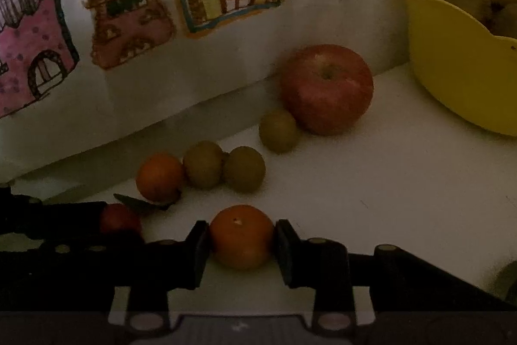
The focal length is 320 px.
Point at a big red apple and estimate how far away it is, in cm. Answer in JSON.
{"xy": [327, 88], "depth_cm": 21.0}
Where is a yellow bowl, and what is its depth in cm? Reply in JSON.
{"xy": [484, 85], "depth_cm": 18.4}
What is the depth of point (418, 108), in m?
0.256
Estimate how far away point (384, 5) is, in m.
0.270
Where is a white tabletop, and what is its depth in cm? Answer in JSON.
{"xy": [388, 197], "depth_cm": 18.8}
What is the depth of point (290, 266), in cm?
10.3
